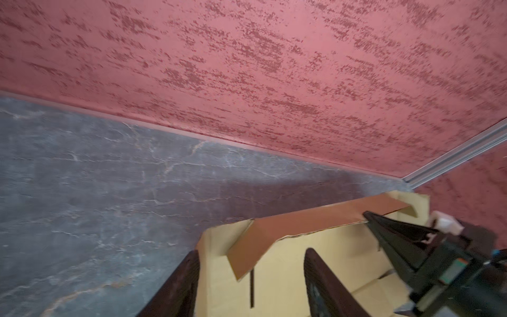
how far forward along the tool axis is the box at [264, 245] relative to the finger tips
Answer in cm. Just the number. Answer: 5.2
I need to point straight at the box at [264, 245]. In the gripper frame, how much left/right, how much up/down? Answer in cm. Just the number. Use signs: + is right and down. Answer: (+1.2, +5.6)
